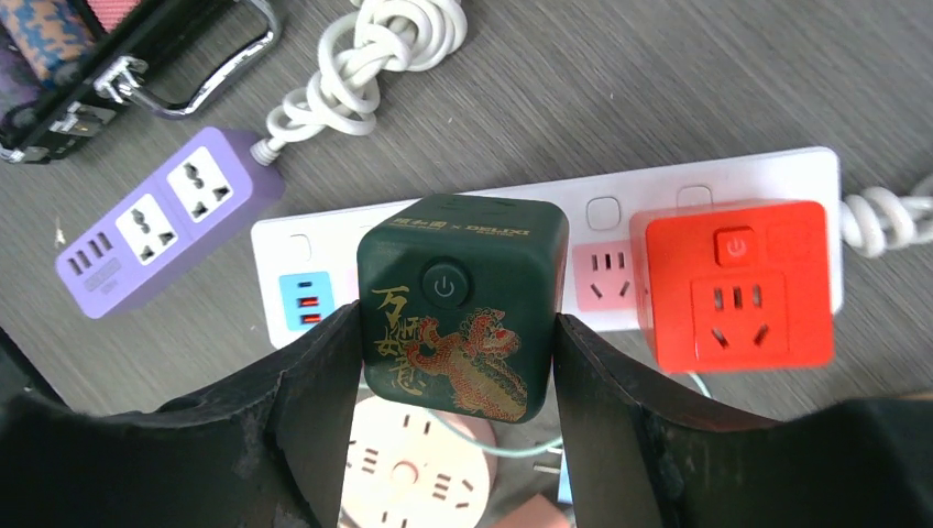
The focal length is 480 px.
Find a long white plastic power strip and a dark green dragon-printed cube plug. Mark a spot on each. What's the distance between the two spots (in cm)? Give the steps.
Long white plastic power strip: pixel (303, 244), depth ≈ 26.9 cm
Dark green dragon-printed cube plug: pixel (461, 259), depth ≈ 12.5 cm
Gap in the image plane ≈ 9.3 cm
Depth gap = 26.9 - 12.5 = 14.4 cm
Distance = sqrt(gap in the image plane^2 + depth gap^2) = sqrt(9.3^2 + 14.4^2) = 17.1 cm
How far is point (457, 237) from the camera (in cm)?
12.7
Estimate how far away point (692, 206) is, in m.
0.21
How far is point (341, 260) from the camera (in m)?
0.27
